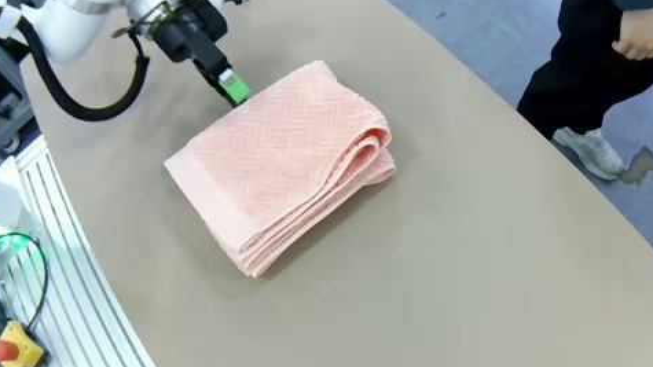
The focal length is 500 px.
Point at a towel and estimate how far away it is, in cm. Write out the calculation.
Position in the image: (278, 164)
Opposite edges: (206, 222), (367, 100)
Apparent span = √((367 - 206)² + (222 - 100)²) = 202 px
Actual span ≈ 24.6 cm
Depth = focal length · actual span / apparent span = 500 · 24.6 / 202 = 60.9 cm
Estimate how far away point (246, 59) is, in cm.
72.9
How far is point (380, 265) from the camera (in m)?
0.610
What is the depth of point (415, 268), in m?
0.607
